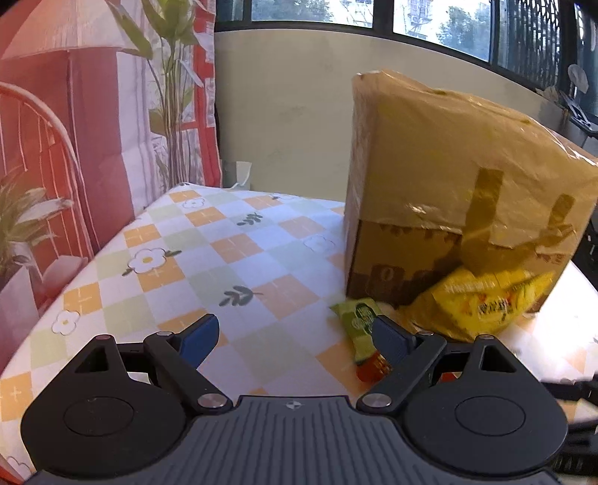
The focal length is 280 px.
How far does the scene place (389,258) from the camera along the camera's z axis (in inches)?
10.42

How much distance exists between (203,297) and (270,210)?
0.219m

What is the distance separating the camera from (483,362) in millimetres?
76

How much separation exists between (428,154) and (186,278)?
11.25 inches

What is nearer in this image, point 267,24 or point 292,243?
point 292,243

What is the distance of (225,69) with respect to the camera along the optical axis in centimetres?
114.8

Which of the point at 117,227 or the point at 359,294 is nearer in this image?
the point at 359,294

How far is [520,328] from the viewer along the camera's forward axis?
26.2cm

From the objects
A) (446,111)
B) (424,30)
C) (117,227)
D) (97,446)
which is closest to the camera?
(97,446)

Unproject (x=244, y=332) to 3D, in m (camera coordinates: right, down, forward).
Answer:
(-0.047, 0.074, 0.261)

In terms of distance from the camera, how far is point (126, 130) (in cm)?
40.2

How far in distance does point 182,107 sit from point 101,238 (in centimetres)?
35.6

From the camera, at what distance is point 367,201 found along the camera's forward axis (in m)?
0.237

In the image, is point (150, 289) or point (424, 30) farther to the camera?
point (424, 30)

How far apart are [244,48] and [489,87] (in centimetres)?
132.4

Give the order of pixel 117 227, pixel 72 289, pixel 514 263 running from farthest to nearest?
1. pixel 117 227
2. pixel 72 289
3. pixel 514 263

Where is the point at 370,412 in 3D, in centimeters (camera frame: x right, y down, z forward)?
(1.8, 3.8, 5.8)

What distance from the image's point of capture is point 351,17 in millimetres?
1071

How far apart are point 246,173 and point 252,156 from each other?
364 millimetres

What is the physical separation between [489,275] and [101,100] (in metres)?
0.569

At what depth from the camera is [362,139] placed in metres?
0.243

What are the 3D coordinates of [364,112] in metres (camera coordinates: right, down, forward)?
(0.063, -0.128, 0.226)

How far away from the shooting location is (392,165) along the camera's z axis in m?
0.214
